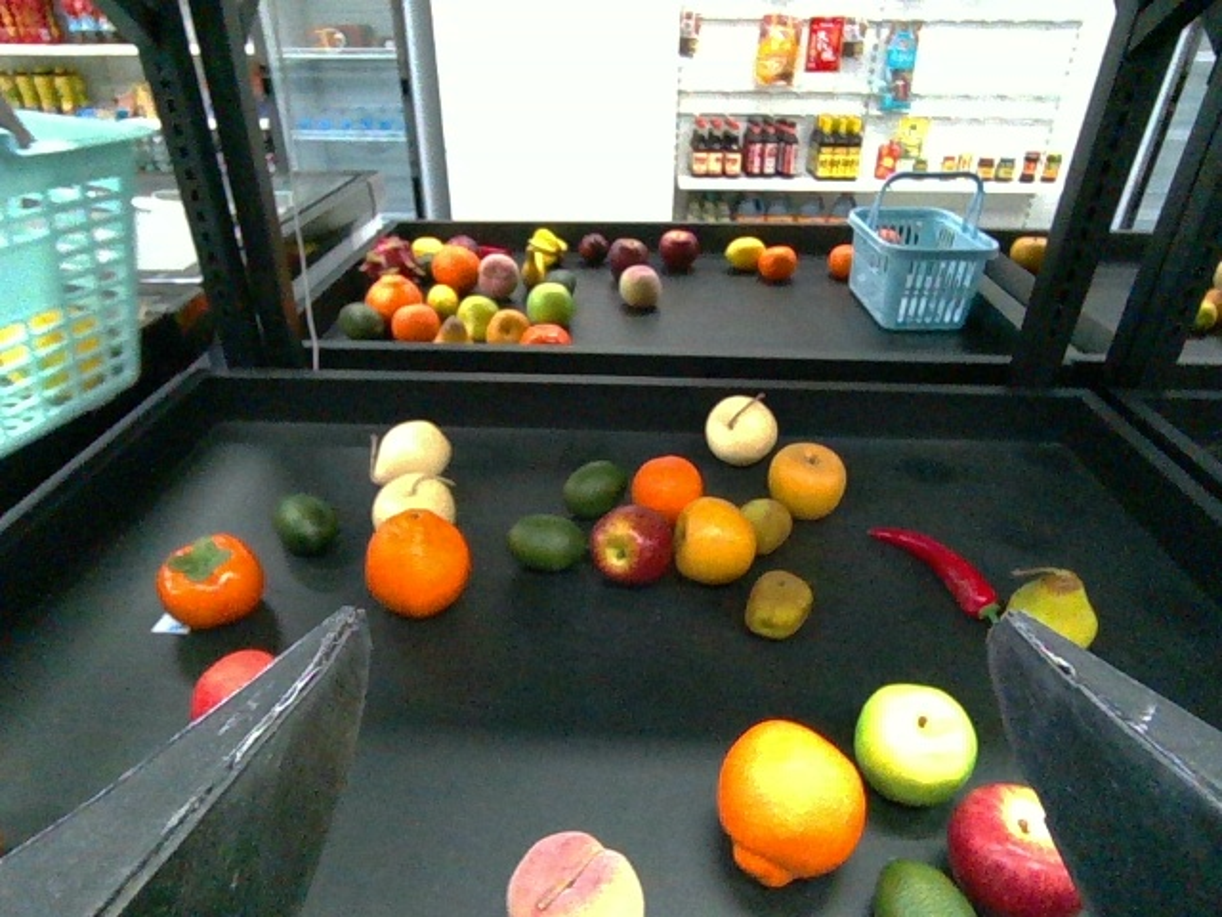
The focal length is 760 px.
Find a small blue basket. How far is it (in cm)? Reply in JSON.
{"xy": [923, 266], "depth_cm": 131.3}
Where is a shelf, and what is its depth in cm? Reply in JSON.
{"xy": [571, 669], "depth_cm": 66.4}
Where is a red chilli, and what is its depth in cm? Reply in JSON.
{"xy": [957, 574], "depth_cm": 74.6}
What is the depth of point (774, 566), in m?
0.789
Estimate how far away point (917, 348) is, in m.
1.315
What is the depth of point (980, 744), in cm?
60.1
